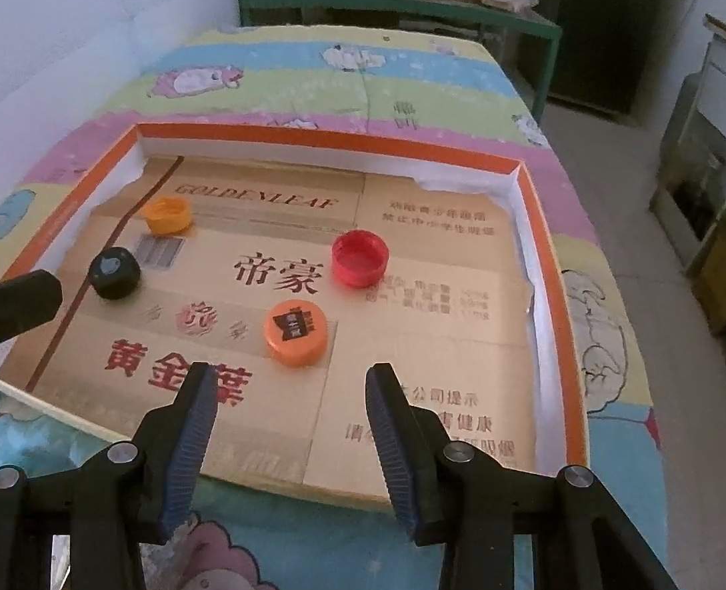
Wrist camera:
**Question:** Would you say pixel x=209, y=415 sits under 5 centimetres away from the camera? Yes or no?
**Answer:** no

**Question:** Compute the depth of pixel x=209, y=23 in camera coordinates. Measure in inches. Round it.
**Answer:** 25 inches

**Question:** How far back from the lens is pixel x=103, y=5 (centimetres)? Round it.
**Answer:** 33 centimetres

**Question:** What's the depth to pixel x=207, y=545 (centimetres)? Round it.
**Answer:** 13 centimetres

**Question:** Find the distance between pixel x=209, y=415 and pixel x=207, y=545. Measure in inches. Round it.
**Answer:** 3 inches

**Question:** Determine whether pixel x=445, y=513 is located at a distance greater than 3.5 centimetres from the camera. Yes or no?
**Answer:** yes

